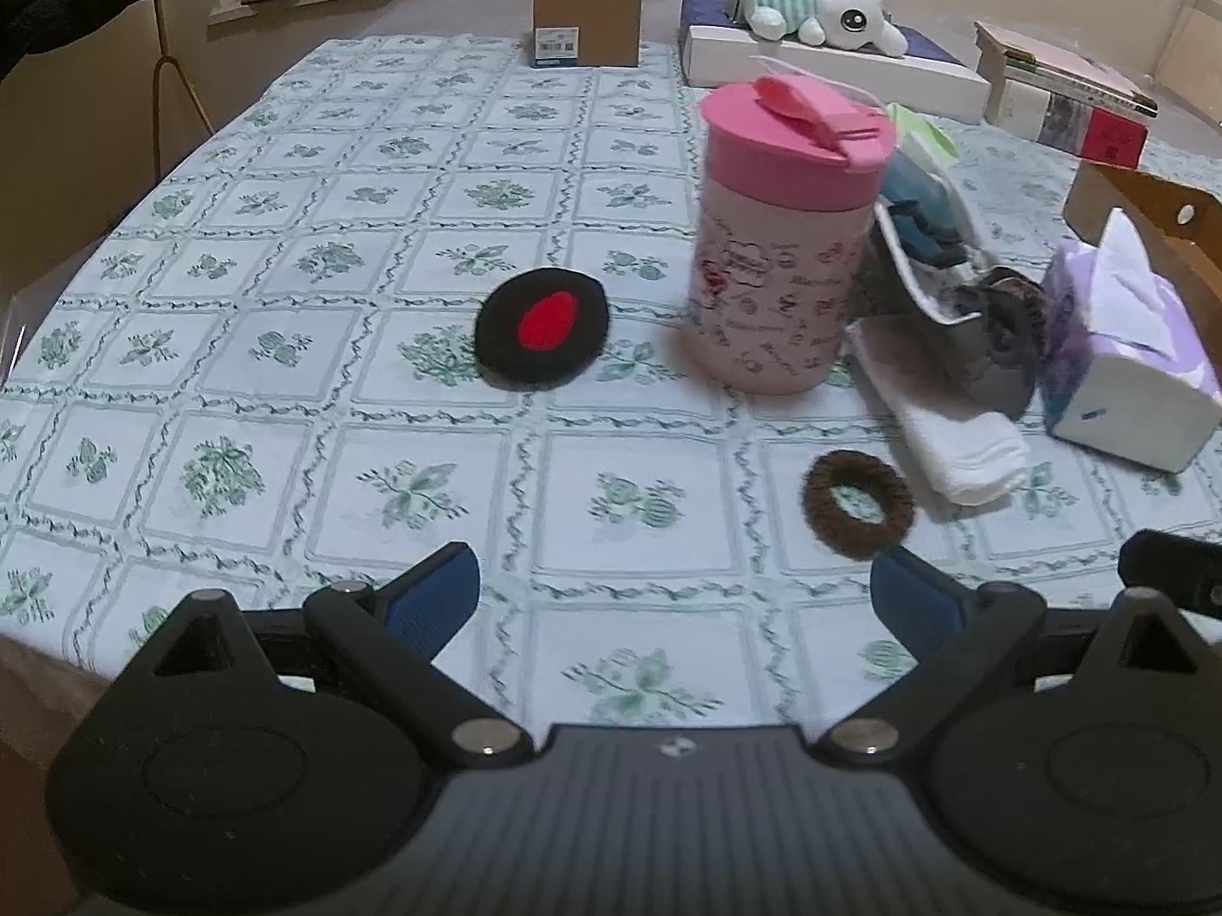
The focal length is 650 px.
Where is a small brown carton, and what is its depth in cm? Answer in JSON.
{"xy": [585, 7], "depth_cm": 62.1}
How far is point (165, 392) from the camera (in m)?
0.280
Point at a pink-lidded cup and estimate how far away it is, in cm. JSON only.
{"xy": [796, 155], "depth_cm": 23.8}
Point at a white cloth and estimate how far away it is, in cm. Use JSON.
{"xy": [975, 457], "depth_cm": 27.5}
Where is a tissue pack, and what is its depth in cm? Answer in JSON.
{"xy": [1128, 382], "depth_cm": 27.7}
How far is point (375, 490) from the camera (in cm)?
26.2
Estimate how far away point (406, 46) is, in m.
0.699
